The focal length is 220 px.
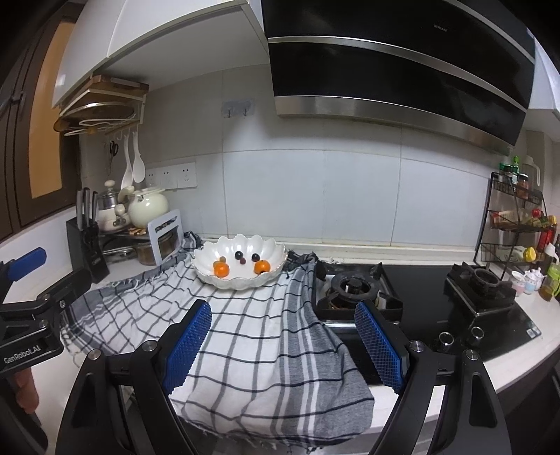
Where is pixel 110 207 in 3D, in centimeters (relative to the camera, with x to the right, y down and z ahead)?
(-65.1, -12.4, 61.3)

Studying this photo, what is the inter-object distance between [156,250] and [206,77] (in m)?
0.62

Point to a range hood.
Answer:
(396, 70)

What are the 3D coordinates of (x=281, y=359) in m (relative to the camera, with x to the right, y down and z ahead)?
(-0.004, 0.208, 0.335)

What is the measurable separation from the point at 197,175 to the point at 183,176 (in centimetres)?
6.2

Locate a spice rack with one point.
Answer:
[518, 224]

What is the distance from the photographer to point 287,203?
69.8 cm

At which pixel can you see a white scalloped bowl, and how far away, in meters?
[277,254], 0.670 meters

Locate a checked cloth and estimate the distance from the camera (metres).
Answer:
[245, 336], 0.403 metres

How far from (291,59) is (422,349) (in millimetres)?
585

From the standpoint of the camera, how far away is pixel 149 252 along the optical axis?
2.096 feet

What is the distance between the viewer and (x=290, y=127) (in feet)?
1.98

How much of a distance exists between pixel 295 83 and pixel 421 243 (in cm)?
67.2

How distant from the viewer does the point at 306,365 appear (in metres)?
0.33

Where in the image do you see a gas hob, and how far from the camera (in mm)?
[357, 287], 476 mm

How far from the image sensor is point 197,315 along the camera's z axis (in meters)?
0.10

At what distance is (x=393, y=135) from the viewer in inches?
22.07

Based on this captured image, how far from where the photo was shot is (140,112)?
20.84 inches

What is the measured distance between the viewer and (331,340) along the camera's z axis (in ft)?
1.20

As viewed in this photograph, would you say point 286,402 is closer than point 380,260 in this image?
Yes

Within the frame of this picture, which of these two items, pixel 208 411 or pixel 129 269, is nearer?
pixel 208 411

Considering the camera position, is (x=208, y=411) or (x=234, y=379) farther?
(x=234, y=379)
